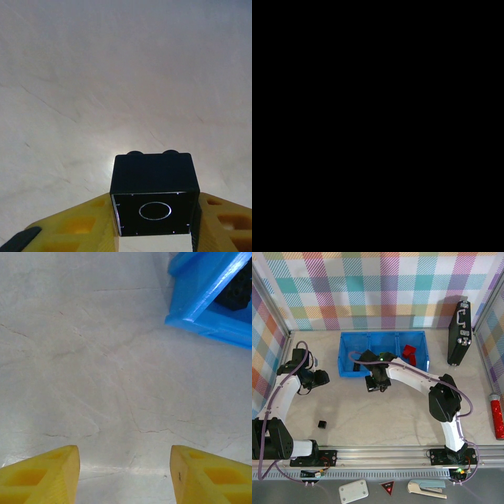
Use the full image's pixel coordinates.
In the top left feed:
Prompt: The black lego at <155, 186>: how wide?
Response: Maybe 3.3 cm.

